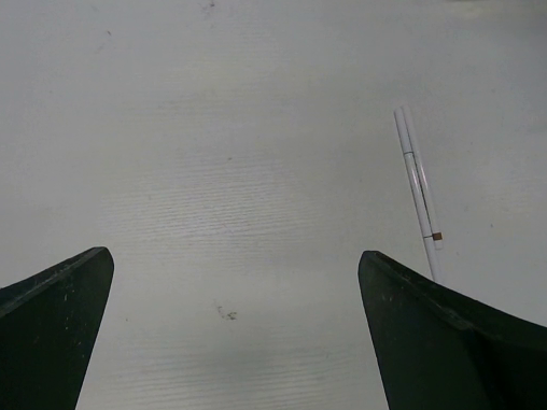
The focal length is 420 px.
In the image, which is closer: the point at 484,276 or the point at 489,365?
the point at 489,365

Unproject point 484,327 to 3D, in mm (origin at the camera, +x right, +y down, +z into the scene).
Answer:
(39, 23, 80)

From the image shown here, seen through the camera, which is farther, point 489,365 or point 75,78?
point 75,78

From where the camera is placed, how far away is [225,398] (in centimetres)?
32.9

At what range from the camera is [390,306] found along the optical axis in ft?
0.393

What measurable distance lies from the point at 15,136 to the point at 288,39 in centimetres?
25.2

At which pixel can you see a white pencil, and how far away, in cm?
(415, 175), 36.6 cm

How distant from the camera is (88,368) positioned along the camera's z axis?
0.324 meters

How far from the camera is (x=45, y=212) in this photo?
1.111 ft

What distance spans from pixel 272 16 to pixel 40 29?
8.18 inches

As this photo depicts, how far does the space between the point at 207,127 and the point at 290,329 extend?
0.600 feet

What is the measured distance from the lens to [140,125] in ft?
1.167

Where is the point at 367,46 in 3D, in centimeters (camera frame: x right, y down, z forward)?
(8.4, -14.2, 38.2)

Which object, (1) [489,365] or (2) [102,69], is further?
(2) [102,69]

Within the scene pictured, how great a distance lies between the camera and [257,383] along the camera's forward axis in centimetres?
33.3

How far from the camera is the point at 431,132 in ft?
1.229

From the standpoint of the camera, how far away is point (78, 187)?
344mm

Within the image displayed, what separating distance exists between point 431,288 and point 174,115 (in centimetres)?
29.9
